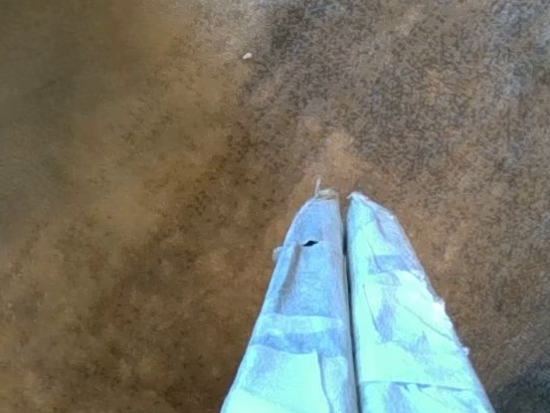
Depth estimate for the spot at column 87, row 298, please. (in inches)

20.8

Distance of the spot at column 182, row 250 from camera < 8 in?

no

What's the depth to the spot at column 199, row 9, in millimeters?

504

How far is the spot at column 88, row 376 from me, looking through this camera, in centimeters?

53.7

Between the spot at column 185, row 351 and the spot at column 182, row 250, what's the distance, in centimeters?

8.7

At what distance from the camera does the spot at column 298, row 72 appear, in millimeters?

508

